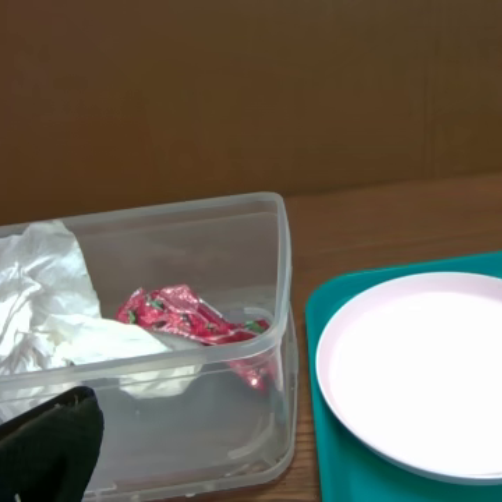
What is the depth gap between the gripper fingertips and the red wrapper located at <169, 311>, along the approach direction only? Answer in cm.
Roughly 21.9 cm.

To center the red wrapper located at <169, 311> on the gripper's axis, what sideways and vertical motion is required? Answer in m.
It's 0.115 m left and 0.120 m down.

